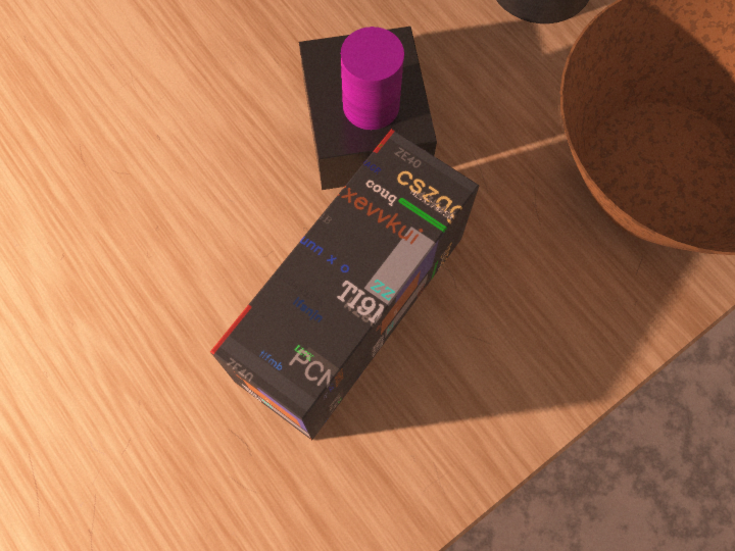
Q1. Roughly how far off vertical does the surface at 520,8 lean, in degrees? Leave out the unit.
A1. 0

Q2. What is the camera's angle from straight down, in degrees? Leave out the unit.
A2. 19

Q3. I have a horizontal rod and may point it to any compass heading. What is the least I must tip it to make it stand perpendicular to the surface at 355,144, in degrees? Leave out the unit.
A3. 90

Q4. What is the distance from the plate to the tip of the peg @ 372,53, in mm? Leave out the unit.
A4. 47

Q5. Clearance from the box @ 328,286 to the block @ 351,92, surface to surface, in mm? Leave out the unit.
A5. 6

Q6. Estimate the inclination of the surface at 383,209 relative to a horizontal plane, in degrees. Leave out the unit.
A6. 0

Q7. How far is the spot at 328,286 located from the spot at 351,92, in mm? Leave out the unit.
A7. 103

